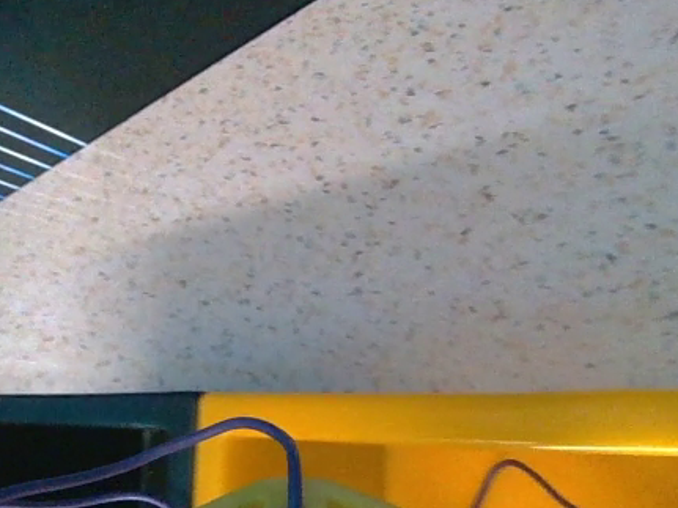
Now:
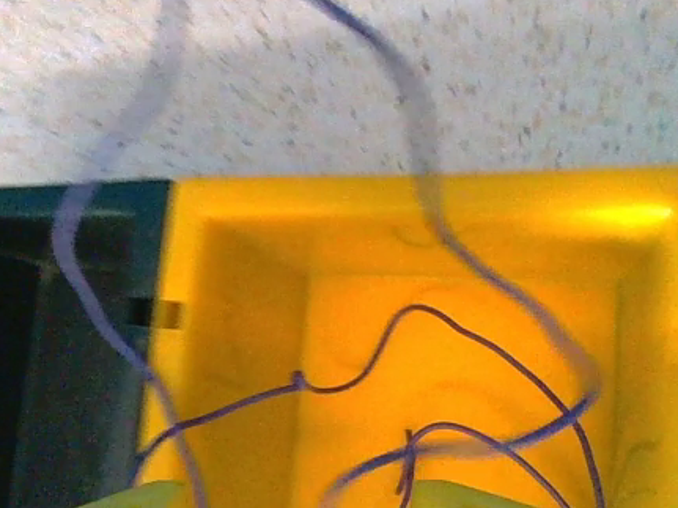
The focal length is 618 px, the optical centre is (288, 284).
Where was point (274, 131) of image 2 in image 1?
[341, 279]
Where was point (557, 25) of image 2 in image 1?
[630, 132]
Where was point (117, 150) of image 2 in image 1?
[201, 308]
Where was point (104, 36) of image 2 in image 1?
[182, 197]
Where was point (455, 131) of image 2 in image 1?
[527, 265]
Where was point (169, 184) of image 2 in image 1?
[198, 396]
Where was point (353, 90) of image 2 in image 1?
[414, 229]
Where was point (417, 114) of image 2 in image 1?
[484, 249]
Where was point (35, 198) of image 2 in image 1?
[95, 409]
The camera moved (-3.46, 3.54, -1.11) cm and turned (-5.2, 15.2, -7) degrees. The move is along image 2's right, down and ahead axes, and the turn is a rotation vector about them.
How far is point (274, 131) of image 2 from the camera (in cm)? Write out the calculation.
Same point in image 1: (341, 279)
Lens distortion: small
With the camera's turn undone = (341, 279) rotated by (5.2, -15.2, 7) degrees = (180, 219)
Parallax in x = 180 - 274 = -94 px
Pixels from centre = 180 - 288 = -108 px
Depth = (focal length · move right - pixels from centre · move ahead) / parallax = (618 · (-3.46) - (-108) · (-1.11)) / (-94) = (-2138.28 - 119.88) / (-94) = -2258.16 / (-94) = 24.0 cm
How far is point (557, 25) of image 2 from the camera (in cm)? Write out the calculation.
Same point in image 1: (630, 132)
Lens distortion: small
With the camera's turn undone = (630, 132) rotated by (5.2, -15.2, 7) degrees = (462, 120)
Parallax in x = 462 - 557 = -95 px
Pixels from centre = 462 - 288 = 174 px
Depth = (focal length · move right - pixels from centre · move ahead) / parallax = (618 · (-3.46) - 174 · (-1.11)) / (-95) = (-2138.28 - (-193.14)) / (-95) = -1945.14 / (-95) = 20.5 cm
